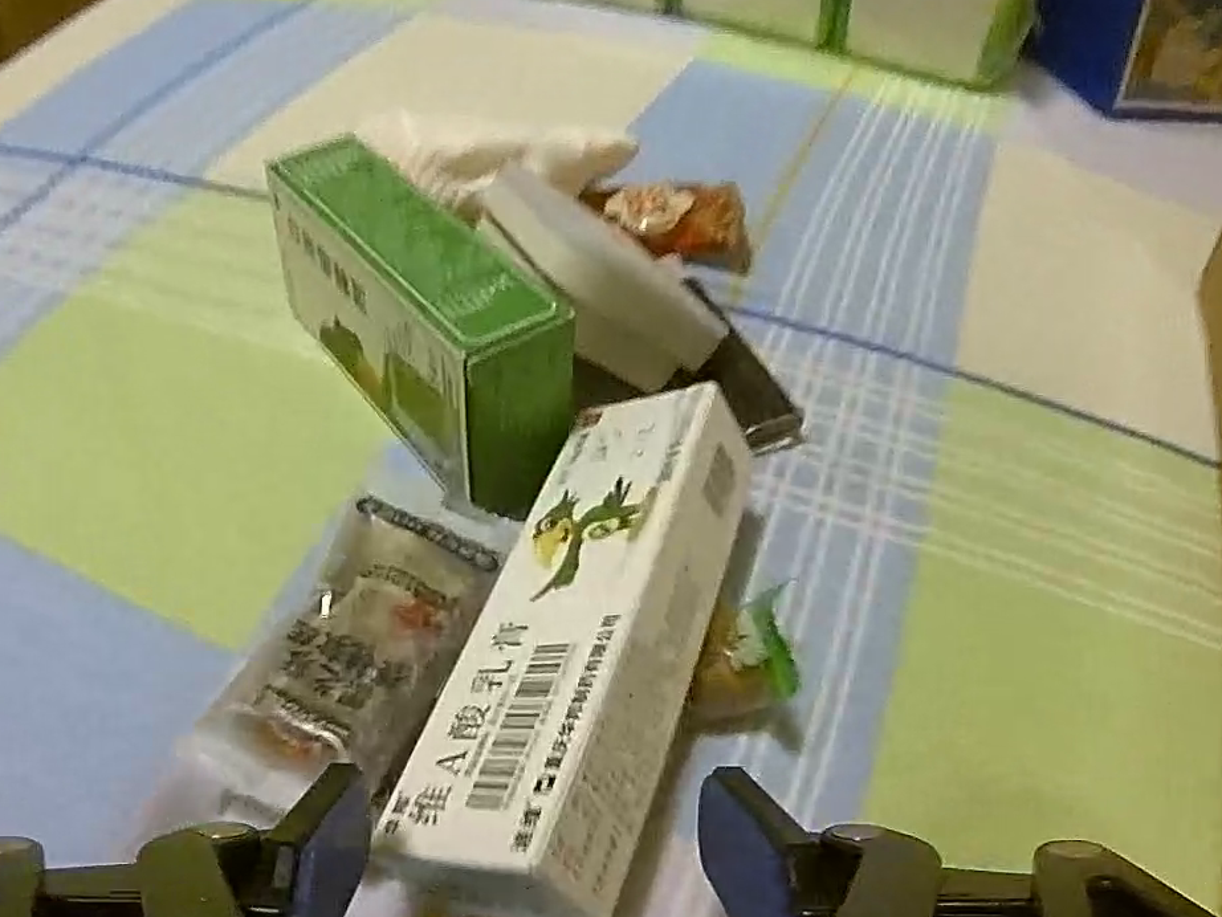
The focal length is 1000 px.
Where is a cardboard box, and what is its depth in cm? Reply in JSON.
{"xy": [530, 778], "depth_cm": 16.8}
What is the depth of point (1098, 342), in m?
0.300
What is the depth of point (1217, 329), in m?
0.289
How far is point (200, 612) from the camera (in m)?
0.236
